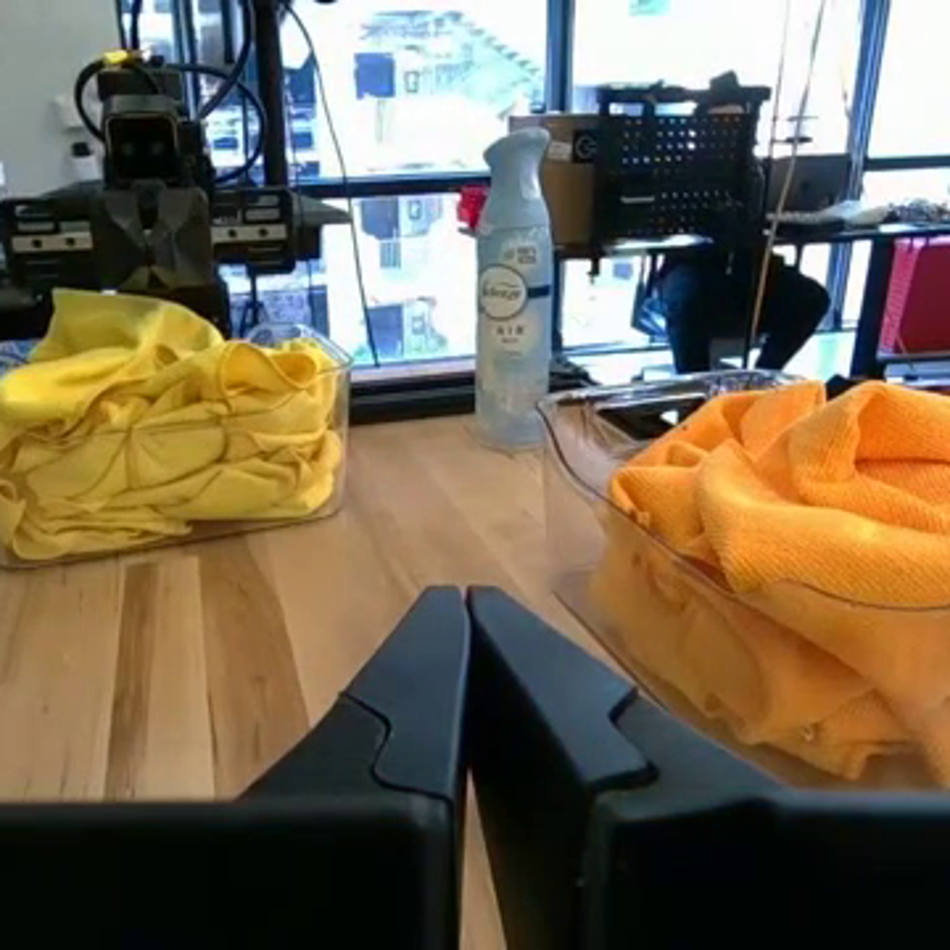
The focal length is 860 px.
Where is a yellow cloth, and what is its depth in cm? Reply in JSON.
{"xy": [159, 423], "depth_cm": 50.6}
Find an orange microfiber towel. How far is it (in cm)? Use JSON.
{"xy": [869, 505], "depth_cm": 32.2}
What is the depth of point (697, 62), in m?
3.314
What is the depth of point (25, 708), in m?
0.404
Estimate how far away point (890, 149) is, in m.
3.702
